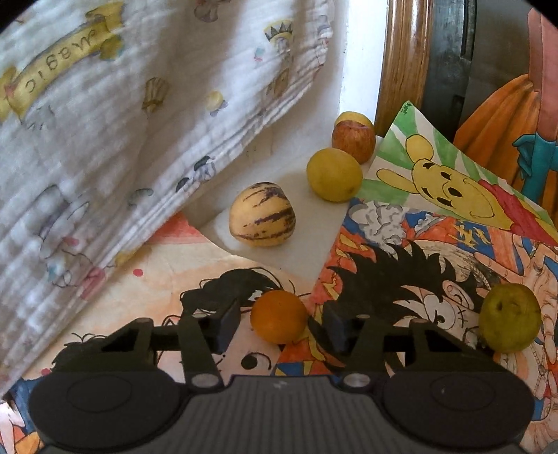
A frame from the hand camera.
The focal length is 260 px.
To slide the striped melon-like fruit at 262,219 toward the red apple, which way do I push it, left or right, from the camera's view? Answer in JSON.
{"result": "right"}
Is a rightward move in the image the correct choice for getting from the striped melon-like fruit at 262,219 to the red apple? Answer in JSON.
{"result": "yes"}
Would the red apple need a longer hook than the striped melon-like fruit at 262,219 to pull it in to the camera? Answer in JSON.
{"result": "yes"}
